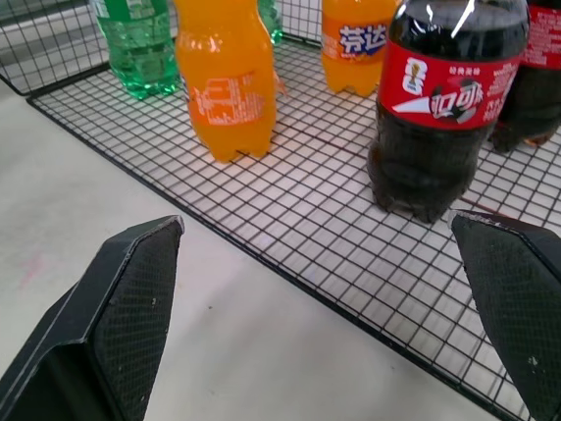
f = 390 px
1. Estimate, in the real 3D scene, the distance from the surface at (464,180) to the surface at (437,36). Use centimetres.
9.0 cm
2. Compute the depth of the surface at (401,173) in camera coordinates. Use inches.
9.4 in
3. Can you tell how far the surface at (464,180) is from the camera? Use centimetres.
23.3 cm
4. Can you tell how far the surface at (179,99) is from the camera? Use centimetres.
37.8 cm
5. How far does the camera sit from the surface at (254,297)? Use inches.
8.3 in
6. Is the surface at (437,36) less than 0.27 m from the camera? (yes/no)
Yes
